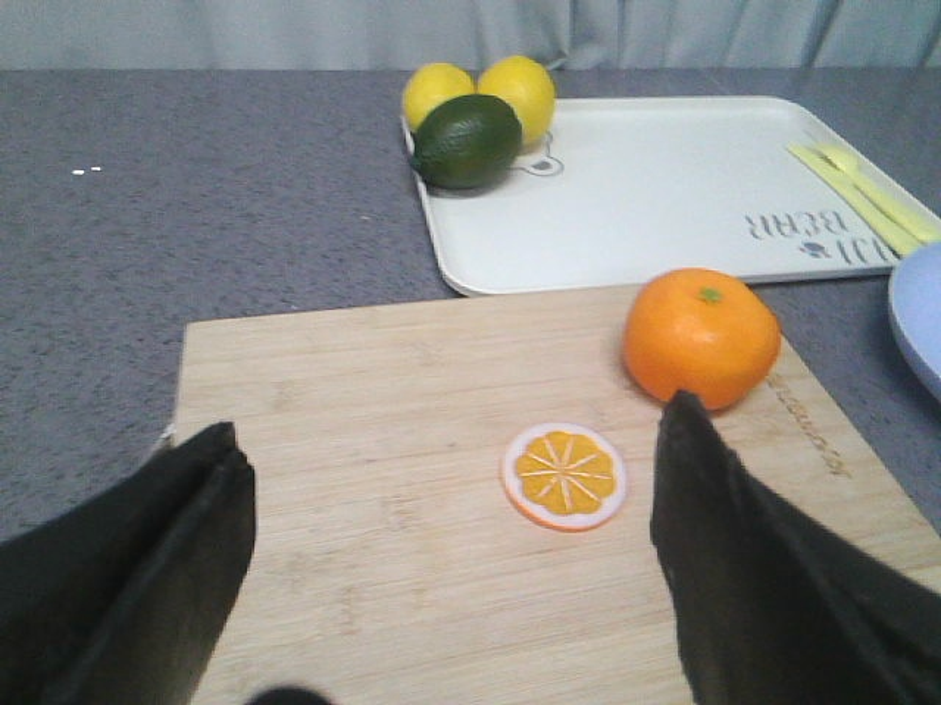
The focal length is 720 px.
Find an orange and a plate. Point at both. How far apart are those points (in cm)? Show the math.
Orange: pixel (700, 337), depth ≈ 34.1 cm
Plate: pixel (916, 278), depth ≈ 45.6 cm
Offset across the image ≈ 17.4 cm
Depth offset = 45.6 − 34.1 = 11.5 cm
Total distance = √(offset across the image² + depth offset²) = √(17.4² + 11.5²) = 20.9 cm
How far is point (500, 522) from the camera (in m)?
0.310
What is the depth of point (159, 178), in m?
0.520
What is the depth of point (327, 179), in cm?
53.6
